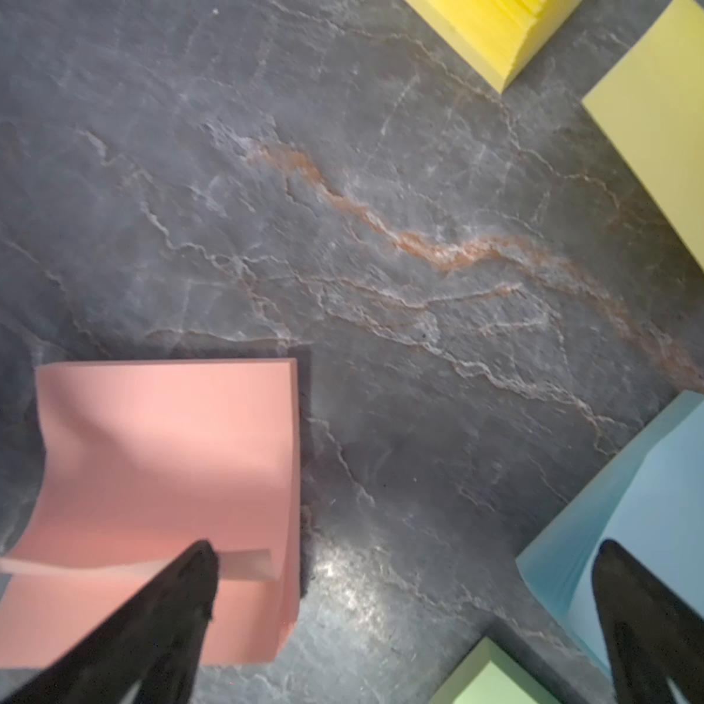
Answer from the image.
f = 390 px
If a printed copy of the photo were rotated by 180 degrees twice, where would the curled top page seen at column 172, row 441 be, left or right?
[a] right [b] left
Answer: [b]
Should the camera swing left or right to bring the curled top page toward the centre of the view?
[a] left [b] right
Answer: [a]
